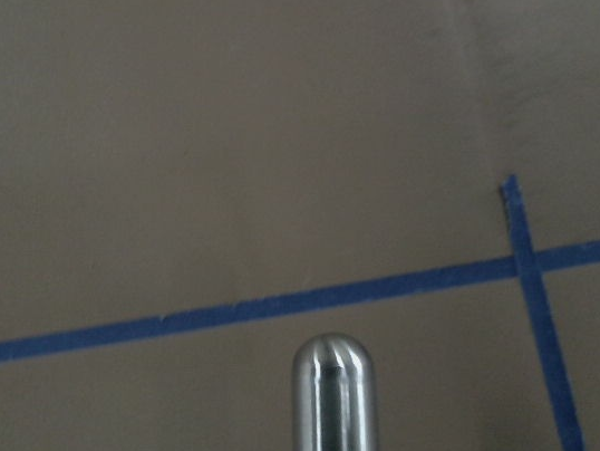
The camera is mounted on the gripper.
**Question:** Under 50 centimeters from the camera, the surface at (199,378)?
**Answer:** yes

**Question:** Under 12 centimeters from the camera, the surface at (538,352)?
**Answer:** no

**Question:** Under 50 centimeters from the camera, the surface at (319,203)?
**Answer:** yes

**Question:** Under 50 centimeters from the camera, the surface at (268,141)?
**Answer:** yes

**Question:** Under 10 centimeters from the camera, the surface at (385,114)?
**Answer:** no

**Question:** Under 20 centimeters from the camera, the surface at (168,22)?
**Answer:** no

